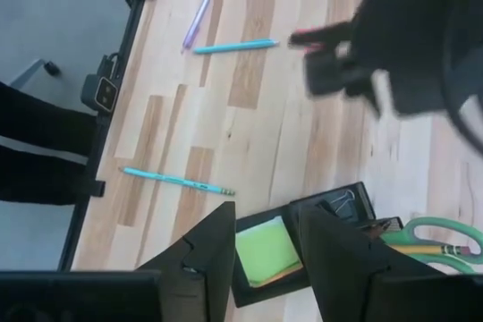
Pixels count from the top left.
Is the pencil located at (x=437, y=249) leftwards compared to the claw?
=> no
How much should the claw move across and up or down to aim at the green-handled scissors?
=> right by 15.9 centimetres / down by 12.4 centimetres
lateral offset of the teal pen located at (x=133, y=171) from the gripper fingers?
=> left by 17.8 centimetres
